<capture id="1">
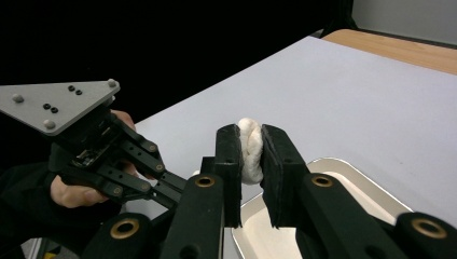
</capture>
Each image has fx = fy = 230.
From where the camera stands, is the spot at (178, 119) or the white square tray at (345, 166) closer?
the white square tray at (345, 166)
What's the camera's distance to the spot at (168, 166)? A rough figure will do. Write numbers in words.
three hundred eighty-five millimetres
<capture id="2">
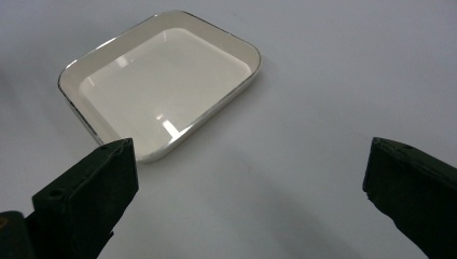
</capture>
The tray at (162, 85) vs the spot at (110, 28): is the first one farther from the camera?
no
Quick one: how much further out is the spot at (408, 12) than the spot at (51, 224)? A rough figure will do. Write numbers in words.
one hundred ninety-four millimetres
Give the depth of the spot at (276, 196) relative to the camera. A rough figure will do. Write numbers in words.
one hundred fifty-three millimetres
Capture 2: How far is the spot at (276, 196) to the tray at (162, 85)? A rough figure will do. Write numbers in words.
one hundred forty-three millimetres
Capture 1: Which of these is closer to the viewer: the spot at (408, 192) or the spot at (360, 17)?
the spot at (408, 192)
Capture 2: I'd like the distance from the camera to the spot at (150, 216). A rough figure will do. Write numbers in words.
one hundred fifty-three millimetres
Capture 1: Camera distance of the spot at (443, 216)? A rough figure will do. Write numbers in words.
two hundred ten millimetres
